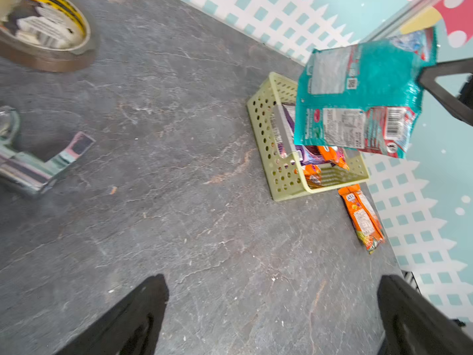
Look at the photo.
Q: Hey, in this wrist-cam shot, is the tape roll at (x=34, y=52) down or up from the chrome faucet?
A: up
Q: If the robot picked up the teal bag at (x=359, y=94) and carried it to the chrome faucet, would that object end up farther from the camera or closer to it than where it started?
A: closer
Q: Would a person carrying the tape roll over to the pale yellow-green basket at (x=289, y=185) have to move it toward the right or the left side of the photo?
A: right
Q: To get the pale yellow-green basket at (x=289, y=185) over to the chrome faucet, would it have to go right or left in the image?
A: left
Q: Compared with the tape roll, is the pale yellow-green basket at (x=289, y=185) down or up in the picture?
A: down
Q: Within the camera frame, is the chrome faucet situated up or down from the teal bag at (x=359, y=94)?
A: down
